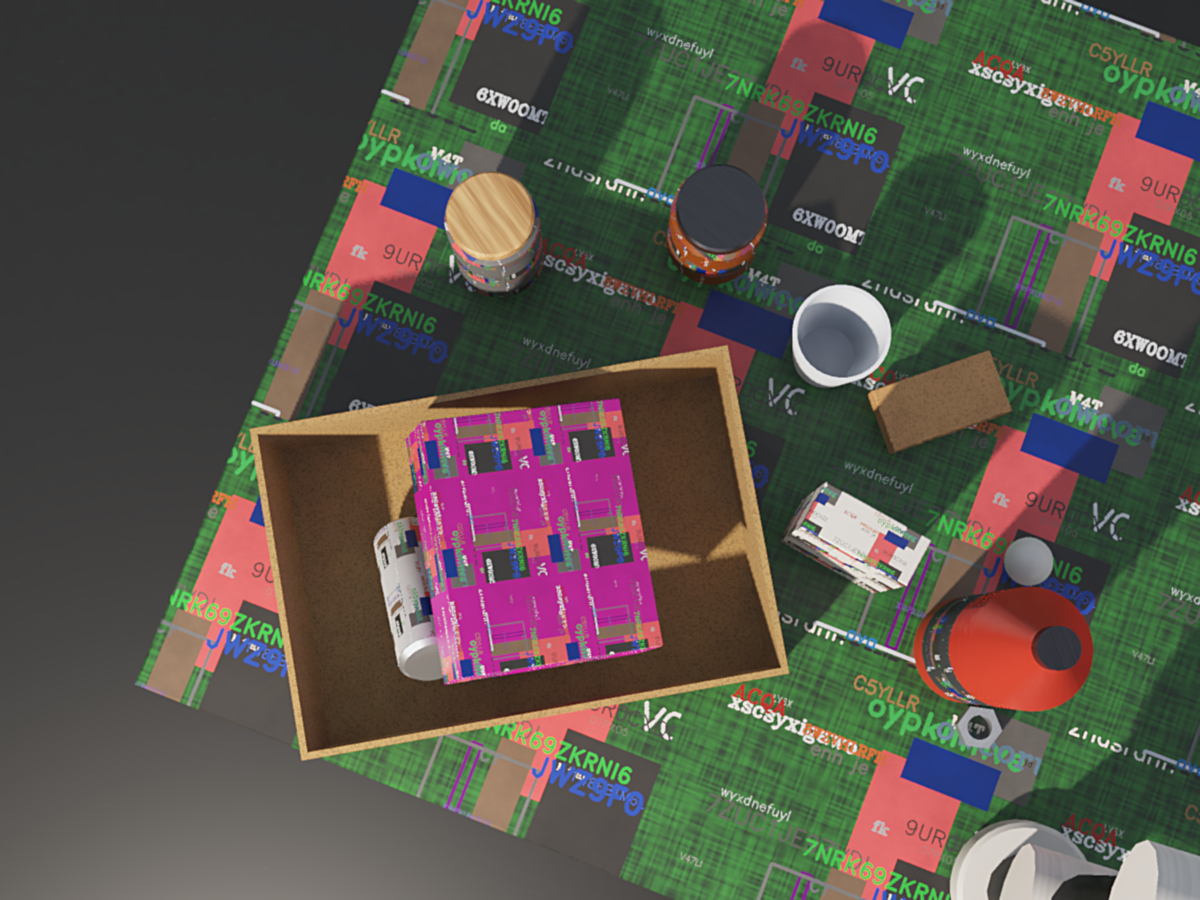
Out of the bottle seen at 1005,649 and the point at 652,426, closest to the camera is the bottle seen at 1005,649.
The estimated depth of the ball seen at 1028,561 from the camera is 1.49 m.
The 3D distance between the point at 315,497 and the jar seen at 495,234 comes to 0.29 m.
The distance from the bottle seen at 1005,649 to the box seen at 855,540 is 0.16 m.
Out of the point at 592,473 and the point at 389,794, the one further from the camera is the point at 389,794.
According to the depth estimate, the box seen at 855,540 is 1.37 m from the camera.
